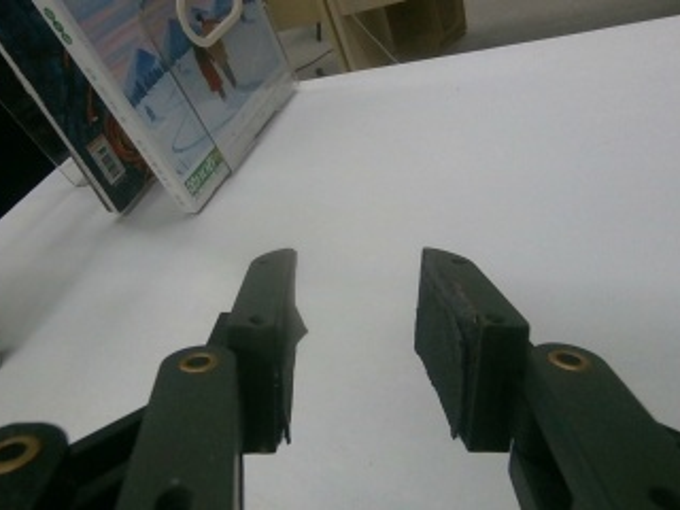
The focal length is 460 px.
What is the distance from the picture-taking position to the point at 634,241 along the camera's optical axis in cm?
21.7

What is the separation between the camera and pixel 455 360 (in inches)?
3.25

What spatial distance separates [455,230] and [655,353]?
109 mm

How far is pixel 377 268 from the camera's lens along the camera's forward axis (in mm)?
259

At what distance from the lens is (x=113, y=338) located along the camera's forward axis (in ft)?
0.96

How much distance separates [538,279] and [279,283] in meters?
0.17

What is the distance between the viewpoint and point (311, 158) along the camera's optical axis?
1.182 ft

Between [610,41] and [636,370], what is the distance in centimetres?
25.7

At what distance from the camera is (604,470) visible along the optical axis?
0.05 m

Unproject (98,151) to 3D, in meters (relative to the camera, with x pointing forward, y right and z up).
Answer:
(0.364, -0.196, 0.084)

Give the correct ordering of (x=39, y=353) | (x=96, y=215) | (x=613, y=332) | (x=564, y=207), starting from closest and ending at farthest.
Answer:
(x=613, y=332)
(x=564, y=207)
(x=39, y=353)
(x=96, y=215)

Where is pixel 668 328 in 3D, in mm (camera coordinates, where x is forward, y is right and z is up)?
(186, 128, -29)

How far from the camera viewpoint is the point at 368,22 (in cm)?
175.7

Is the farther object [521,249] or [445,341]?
[521,249]

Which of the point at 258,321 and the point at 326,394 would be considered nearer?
the point at 258,321

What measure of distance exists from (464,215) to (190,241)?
197mm

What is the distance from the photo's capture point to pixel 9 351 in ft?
1.06

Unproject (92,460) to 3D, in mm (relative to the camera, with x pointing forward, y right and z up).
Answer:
(61, -34, -28)

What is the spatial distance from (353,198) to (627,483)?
266mm

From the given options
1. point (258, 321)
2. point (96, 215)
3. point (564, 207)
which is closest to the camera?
point (258, 321)

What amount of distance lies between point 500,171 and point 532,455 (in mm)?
232

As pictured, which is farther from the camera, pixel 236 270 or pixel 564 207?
pixel 236 270

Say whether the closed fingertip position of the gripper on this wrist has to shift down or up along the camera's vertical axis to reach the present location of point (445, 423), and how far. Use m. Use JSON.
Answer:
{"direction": "down", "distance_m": 0.062}

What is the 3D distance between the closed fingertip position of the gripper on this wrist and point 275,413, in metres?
0.04

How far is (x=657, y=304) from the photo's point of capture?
19.4 centimetres

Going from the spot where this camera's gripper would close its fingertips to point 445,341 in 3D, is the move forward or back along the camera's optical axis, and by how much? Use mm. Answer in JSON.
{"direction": "back", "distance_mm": 25}

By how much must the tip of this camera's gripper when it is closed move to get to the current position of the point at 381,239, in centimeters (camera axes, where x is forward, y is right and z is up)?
(16.1, 2.1, 1.6)
